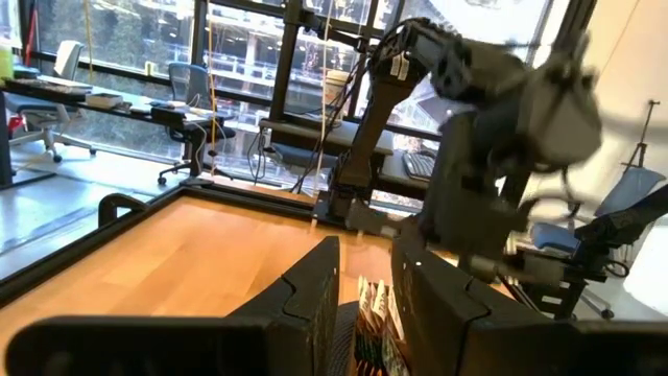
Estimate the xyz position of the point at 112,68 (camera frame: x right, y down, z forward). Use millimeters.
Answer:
(-1929, -1055, 2869)

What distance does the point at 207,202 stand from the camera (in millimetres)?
753

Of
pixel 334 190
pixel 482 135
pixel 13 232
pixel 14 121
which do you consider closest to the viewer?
pixel 482 135

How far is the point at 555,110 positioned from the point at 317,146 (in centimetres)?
95.1

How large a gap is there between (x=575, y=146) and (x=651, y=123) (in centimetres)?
377.4

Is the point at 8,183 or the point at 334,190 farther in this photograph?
the point at 8,183

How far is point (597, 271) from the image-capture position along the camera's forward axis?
2.614 feet

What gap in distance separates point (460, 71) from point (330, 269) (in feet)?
0.93

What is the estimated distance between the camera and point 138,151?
2993 millimetres

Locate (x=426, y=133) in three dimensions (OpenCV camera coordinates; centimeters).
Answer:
(65.0, -42.4, 245.7)

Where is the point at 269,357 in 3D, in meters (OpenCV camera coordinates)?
(-0.007, 0.017, 0.034)

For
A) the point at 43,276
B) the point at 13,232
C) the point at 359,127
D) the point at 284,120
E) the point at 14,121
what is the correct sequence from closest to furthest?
the point at 43,276 < the point at 359,127 < the point at 284,120 < the point at 13,232 < the point at 14,121

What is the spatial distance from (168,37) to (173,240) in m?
2.90

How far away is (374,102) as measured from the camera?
59.2cm

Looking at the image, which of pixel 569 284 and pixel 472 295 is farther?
pixel 569 284

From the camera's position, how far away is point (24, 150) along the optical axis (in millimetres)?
2641

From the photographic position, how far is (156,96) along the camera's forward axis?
293.9 cm

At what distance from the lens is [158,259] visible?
51.0 centimetres

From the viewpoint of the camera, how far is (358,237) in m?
0.75

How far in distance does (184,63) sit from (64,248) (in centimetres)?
276.6

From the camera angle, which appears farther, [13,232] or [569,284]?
[13,232]

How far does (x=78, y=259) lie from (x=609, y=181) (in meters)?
3.87

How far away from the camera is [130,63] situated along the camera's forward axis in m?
2.88
